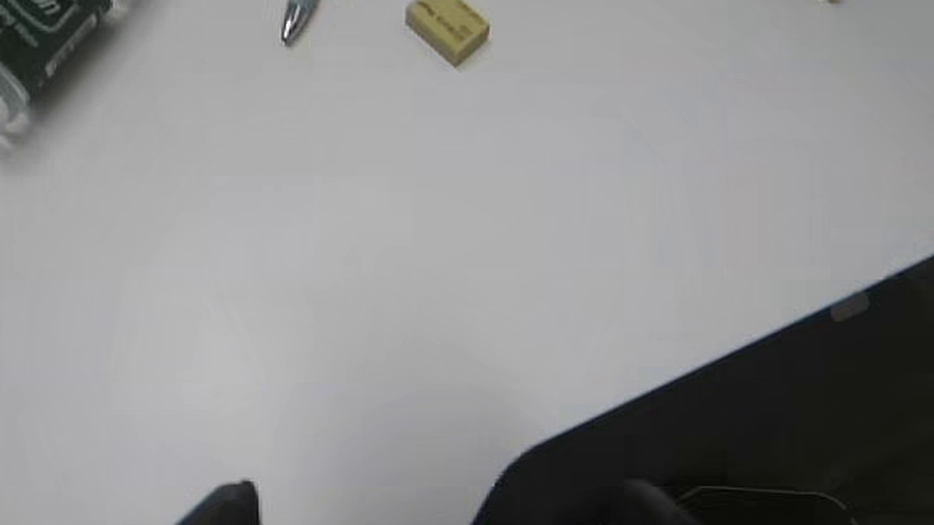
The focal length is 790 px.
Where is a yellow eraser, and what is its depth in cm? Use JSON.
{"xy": [440, 16], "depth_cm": 34.7}
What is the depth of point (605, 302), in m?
0.327
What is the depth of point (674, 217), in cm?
33.9
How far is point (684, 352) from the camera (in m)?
0.323
